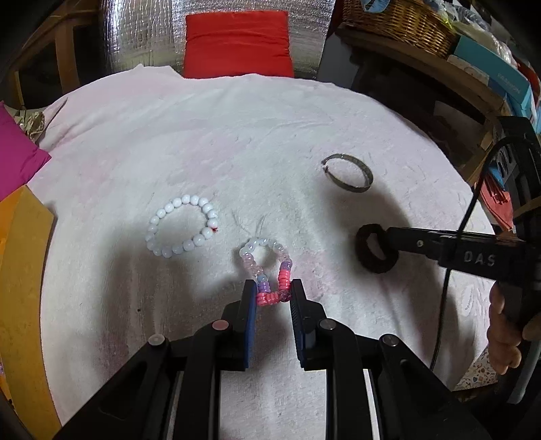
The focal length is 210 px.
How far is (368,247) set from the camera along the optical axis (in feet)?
0.558

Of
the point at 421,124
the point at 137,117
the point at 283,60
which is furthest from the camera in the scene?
the point at 421,124

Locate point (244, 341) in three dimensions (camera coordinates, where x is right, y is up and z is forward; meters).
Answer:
(-0.010, -0.042, 0.072)

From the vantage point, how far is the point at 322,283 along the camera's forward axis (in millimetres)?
152

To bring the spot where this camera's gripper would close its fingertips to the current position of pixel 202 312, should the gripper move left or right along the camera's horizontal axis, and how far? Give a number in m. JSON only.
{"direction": "left", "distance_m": 0.047}

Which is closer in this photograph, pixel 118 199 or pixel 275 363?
pixel 275 363

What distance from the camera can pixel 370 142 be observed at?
0.978 feet

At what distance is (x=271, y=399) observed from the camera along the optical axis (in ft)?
0.338

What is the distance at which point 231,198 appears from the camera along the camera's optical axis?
18.9 cm

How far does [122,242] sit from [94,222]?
5.5 cm

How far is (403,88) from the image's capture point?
25.09 inches

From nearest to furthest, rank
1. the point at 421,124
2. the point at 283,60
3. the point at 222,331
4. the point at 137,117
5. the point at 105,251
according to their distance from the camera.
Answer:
the point at 222,331
the point at 105,251
the point at 137,117
the point at 283,60
the point at 421,124

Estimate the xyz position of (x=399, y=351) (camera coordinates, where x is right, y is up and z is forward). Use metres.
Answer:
(0.047, -0.044, 0.056)

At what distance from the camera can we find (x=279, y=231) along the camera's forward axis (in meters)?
0.174

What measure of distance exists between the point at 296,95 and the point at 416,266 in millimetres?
411

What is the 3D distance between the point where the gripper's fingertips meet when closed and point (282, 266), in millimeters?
16

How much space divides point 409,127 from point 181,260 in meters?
0.615

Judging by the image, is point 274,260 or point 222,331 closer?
point 222,331

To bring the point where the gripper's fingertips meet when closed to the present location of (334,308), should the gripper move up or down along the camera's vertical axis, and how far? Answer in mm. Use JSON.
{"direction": "down", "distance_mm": 22}

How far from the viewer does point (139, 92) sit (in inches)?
13.61

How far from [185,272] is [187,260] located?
1.0cm

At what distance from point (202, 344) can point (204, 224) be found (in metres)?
0.120

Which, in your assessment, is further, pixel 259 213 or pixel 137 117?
pixel 137 117

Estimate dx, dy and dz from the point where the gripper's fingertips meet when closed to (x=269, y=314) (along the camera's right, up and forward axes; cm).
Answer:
(0.0, -2.2, 0.5)

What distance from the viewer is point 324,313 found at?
0.288 ft

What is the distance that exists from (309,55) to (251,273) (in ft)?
3.380

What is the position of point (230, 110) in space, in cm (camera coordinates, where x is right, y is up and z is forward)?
(-6.5, 20.2, 30.0)
